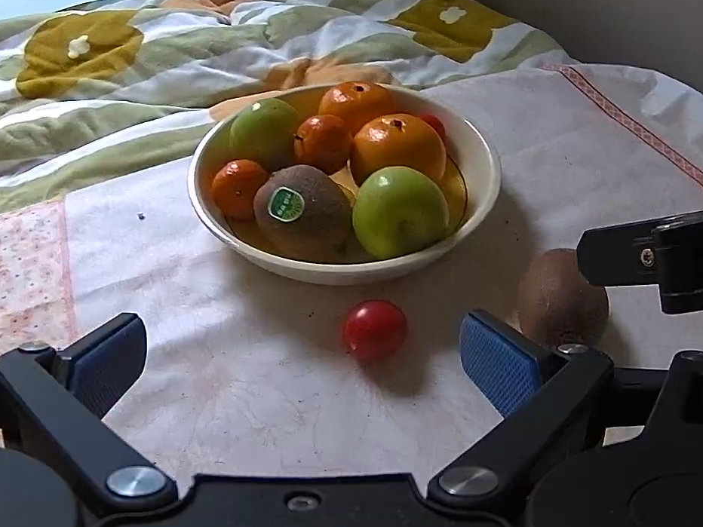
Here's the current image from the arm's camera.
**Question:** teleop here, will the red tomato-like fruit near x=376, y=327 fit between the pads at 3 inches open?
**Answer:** Yes.

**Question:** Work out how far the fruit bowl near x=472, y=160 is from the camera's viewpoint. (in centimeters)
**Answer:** 37.2 centimeters.

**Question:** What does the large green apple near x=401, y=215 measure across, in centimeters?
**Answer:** 5.4 centimeters.

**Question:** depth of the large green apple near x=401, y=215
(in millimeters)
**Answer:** 297 millimeters.

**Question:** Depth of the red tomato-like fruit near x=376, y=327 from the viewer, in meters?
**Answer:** 0.271 meters.

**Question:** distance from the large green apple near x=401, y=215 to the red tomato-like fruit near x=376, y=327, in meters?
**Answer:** 0.062 meters.

